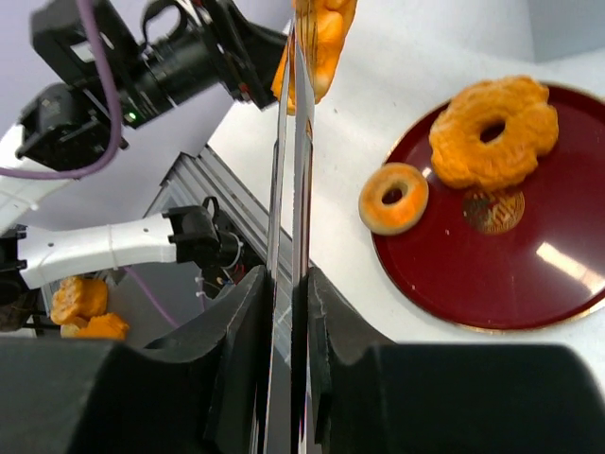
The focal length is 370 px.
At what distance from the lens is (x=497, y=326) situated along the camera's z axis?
1.357 ft

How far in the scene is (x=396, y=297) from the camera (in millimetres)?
495

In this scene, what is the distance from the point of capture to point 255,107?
0.749 meters

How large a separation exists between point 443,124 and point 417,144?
0.054 m

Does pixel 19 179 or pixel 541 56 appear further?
pixel 541 56

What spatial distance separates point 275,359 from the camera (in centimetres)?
58.1

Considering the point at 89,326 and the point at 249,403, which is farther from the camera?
the point at 89,326

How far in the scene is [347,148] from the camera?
0.596 m

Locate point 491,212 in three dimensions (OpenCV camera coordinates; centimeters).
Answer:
(22.9, -2.5, 44.7)

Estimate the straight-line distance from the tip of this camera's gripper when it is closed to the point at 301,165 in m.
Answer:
0.043

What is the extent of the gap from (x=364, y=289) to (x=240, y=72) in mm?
325

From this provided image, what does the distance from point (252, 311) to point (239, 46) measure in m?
0.298

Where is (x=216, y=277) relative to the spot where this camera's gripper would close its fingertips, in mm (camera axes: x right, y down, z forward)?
(-156, 67, 542)

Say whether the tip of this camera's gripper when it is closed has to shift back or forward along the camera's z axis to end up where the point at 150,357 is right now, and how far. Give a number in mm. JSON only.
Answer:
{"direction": "back", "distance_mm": 109}

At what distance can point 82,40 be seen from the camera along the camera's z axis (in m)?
0.294

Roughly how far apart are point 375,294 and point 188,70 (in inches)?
14.09

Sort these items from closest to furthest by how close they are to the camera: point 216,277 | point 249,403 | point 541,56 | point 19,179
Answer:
point 249,403 < point 19,179 < point 541,56 < point 216,277

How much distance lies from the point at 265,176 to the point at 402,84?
282mm

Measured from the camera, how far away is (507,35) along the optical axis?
48.8 cm

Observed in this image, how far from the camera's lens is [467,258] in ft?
1.479

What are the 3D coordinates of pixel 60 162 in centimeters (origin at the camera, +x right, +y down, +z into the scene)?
(-23.9, -6.9, 36.2)

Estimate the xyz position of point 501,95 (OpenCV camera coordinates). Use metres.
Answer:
(0.231, -0.160, 0.427)

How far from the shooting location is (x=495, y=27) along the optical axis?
1.641 ft

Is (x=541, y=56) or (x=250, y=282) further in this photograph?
(x=541, y=56)

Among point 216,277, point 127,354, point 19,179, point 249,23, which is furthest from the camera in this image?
point 216,277

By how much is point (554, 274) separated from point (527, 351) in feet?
1.453

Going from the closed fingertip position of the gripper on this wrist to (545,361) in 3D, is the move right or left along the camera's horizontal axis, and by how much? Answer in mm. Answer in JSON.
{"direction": "right", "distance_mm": 29}
